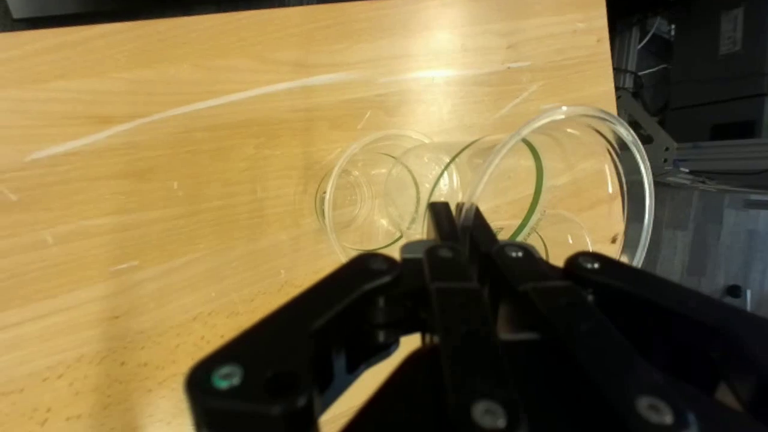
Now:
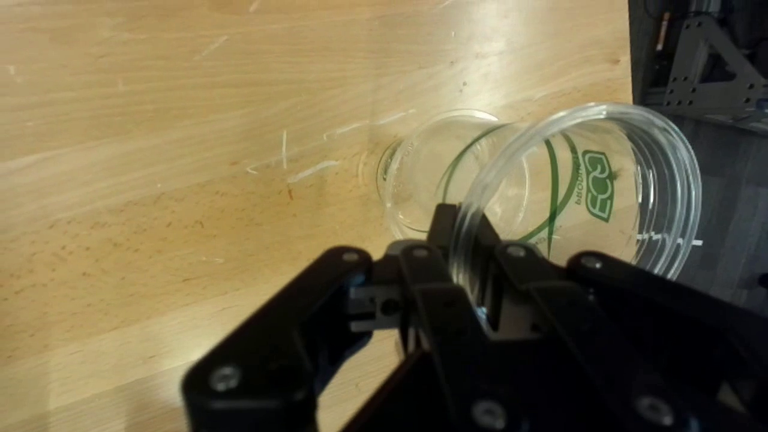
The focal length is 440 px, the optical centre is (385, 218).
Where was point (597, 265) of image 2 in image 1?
on the gripper
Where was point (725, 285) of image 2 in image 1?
hidden
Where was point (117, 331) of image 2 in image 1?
hidden
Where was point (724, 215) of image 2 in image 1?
[651, 256]
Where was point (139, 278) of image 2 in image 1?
hidden
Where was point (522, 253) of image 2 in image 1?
on the gripper
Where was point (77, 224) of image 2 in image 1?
[215, 315]
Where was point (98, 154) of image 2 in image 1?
[237, 252]
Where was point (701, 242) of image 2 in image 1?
hidden
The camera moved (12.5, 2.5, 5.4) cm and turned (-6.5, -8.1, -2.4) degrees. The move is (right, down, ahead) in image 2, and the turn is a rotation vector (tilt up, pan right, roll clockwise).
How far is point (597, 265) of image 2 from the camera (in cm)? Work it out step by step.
Same point in image 1: it moves with the camera, so can't triangulate
Depth: about 12.0 cm
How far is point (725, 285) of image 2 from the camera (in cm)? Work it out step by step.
Same point in image 1: hidden, so can't triangulate
Depth: about 200.7 cm
